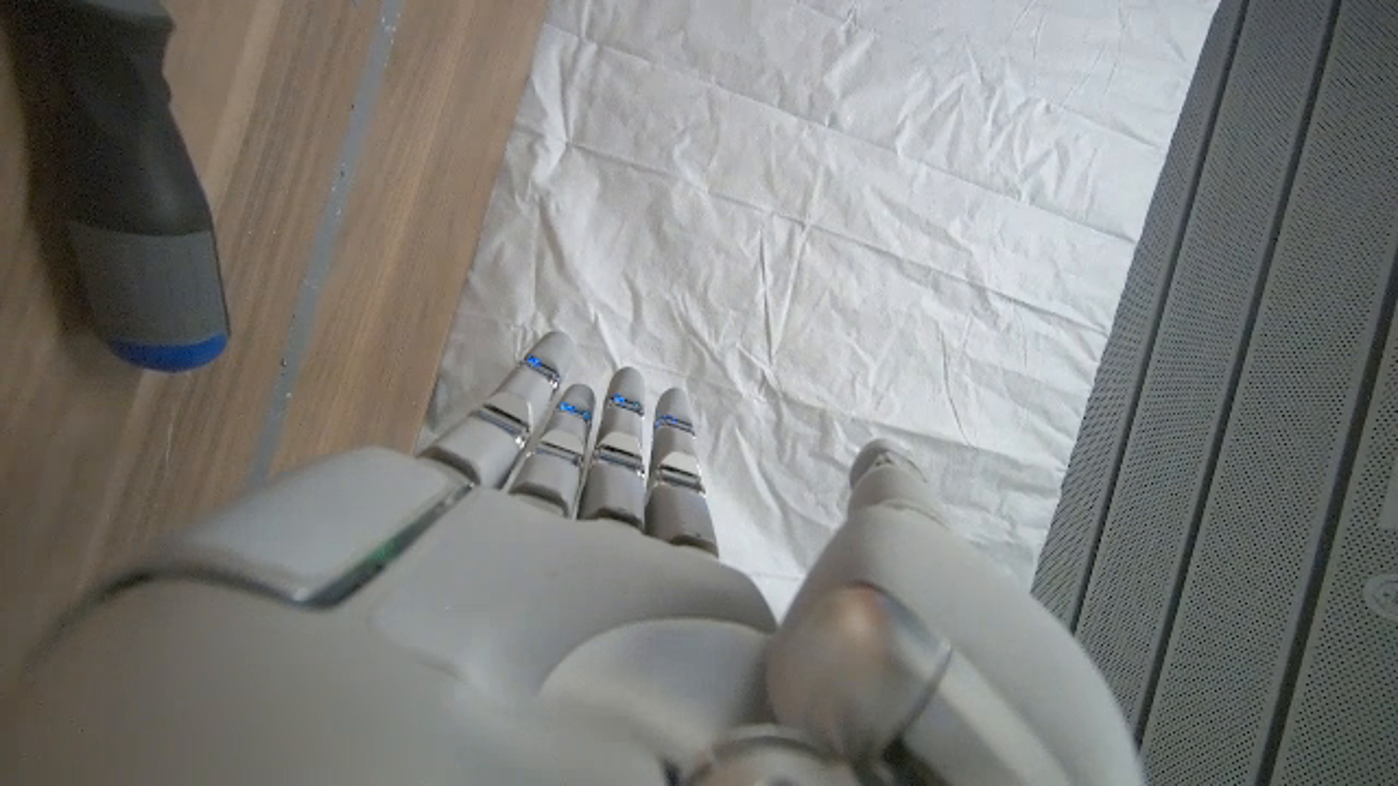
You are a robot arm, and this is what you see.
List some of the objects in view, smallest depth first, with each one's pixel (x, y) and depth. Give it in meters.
white cloth: [837, 225], 0.606 m
gray perforated metal panel: [1062, 570], 1.368 m

